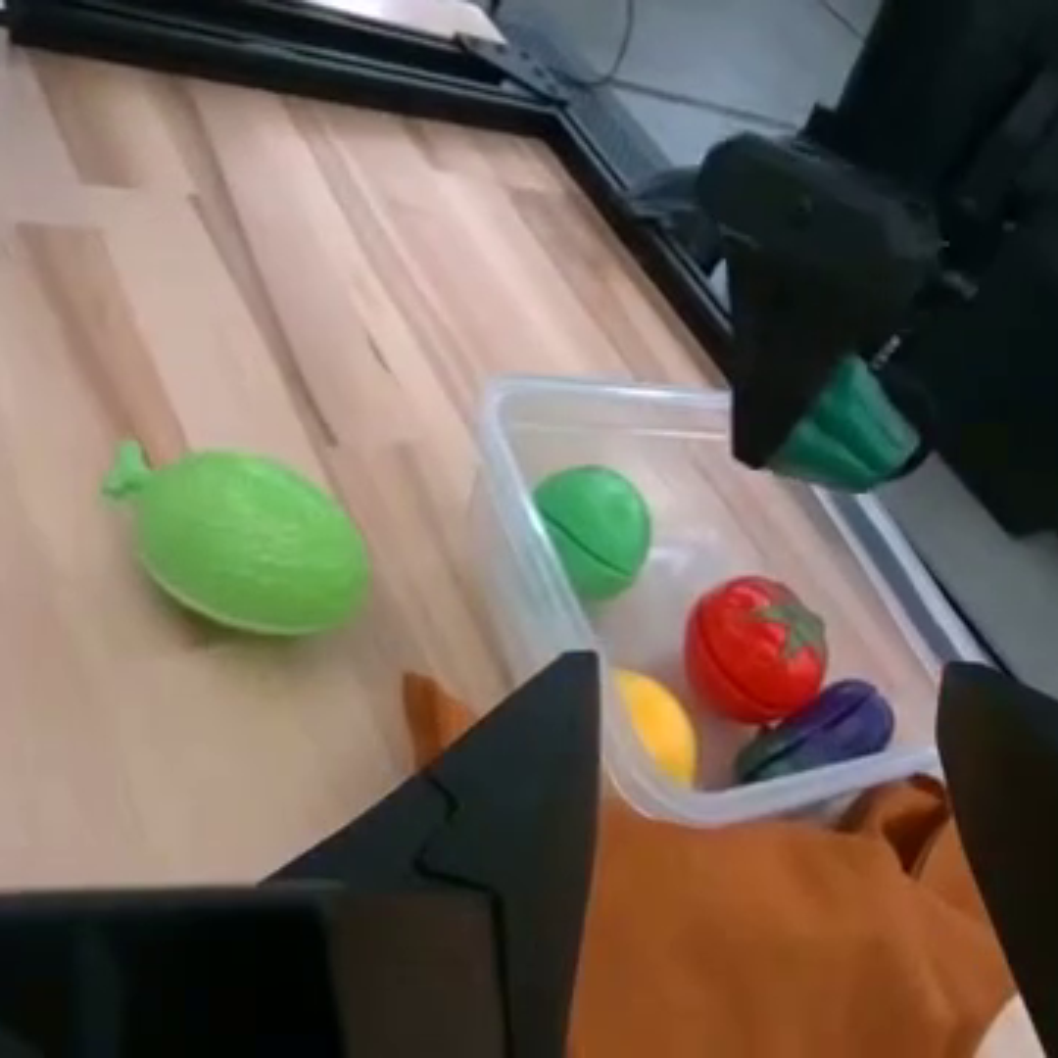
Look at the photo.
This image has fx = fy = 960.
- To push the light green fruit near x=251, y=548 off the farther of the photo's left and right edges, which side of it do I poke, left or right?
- left
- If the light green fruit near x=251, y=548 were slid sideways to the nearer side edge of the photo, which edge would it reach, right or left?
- left
